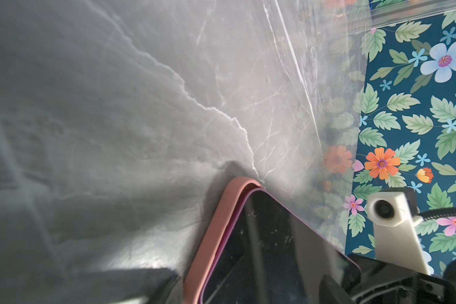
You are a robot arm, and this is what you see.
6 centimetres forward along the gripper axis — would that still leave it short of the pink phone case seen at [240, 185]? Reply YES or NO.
NO
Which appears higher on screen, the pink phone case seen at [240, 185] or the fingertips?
the pink phone case seen at [240, 185]
